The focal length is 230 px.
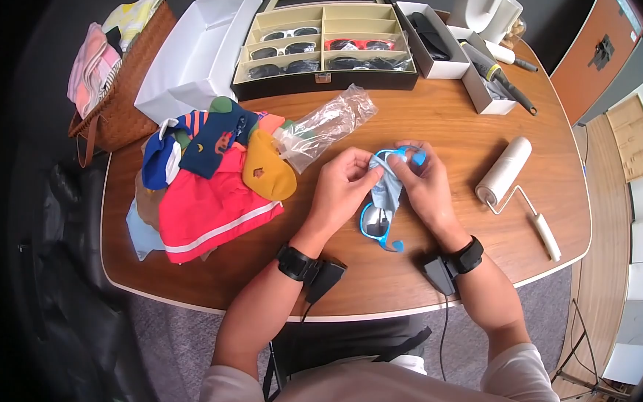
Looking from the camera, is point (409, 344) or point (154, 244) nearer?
point (154, 244)

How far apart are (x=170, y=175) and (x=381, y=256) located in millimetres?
328

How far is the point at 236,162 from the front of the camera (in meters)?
0.325

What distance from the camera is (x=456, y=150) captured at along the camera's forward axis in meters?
0.343

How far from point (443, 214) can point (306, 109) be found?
1.005ft

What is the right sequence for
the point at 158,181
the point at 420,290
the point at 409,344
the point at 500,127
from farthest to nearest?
the point at 409,344, the point at 500,127, the point at 420,290, the point at 158,181

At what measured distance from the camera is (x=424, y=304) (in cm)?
30.1

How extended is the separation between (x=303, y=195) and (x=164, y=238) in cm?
22.6

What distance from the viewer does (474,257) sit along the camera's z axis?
24.5 cm

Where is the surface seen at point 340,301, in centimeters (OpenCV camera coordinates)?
(2.6, 15.1, 31.5)

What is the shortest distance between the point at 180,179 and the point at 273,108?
0.229 m

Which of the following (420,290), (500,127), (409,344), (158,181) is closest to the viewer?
(158,181)

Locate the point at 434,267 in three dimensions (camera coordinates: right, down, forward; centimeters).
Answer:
(15.2, 9.3, 27.4)

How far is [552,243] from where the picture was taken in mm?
262

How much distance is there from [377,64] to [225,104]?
0.274 meters

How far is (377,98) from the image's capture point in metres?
0.379

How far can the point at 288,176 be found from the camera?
1.139 ft

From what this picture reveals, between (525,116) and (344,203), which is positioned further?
(525,116)

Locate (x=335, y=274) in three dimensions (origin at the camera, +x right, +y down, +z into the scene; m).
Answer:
(0.017, 0.098, 0.292)

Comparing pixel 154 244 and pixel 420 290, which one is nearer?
pixel 420 290

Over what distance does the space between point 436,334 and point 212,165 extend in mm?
1195

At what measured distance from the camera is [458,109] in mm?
360

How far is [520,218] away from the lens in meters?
0.307
